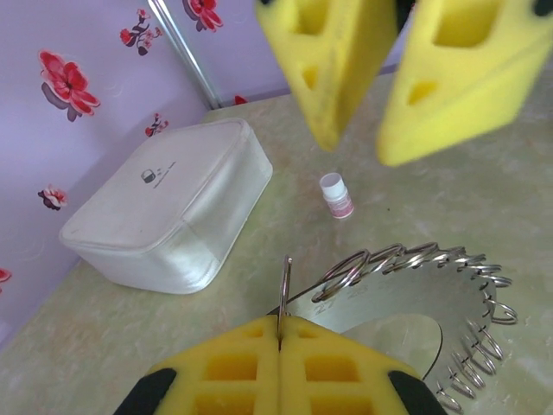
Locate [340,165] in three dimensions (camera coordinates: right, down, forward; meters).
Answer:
(0.090, -0.059, 0.481)

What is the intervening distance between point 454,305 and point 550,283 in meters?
0.195

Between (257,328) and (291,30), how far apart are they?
74 millimetres

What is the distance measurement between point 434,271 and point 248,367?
0.080 metres

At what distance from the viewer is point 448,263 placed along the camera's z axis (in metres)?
0.120

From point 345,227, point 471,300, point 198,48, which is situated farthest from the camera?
point 198,48

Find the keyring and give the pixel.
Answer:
(406, 290)

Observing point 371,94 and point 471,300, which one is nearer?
point 471,300

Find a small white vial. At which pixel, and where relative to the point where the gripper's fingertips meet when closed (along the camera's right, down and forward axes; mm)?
(336, 194), offset (66, -44, 288)

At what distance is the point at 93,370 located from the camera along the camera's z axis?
39.1 cm

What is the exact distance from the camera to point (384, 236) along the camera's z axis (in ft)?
1.190

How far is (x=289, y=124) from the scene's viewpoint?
24.77 inches

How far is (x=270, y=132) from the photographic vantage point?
2.088ft

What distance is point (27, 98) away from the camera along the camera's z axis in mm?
545

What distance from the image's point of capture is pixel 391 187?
0.411 meters

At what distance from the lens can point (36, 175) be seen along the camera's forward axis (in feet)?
1.820

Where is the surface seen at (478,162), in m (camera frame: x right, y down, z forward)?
(0.229, -0.051, 0.383)

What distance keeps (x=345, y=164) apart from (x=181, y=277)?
265mm

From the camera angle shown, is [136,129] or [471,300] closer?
[471,300]
